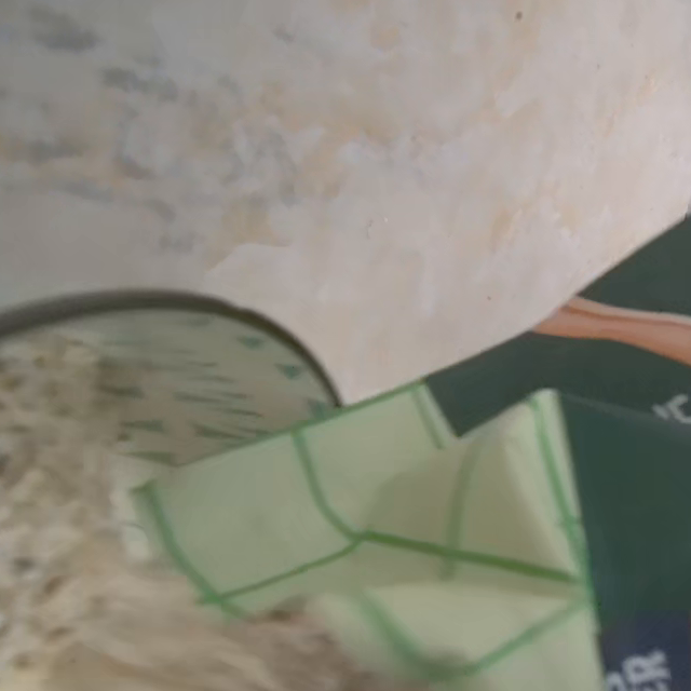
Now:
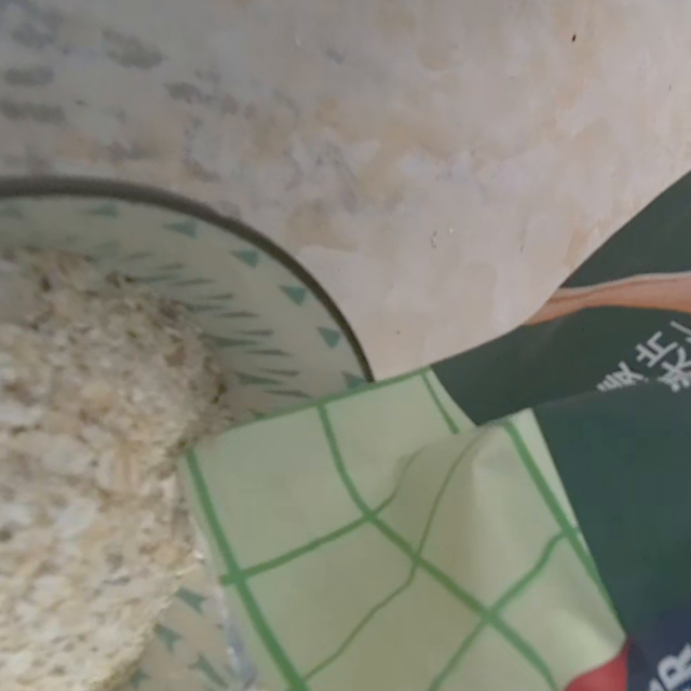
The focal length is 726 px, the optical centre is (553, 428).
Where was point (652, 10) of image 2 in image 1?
out of view
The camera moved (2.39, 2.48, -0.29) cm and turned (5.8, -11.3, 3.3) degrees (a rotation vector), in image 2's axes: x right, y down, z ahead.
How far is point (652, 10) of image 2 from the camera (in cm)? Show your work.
Match in image 1: out of view, so can't triangulate
Estimated depth ≈ 30.4 cm
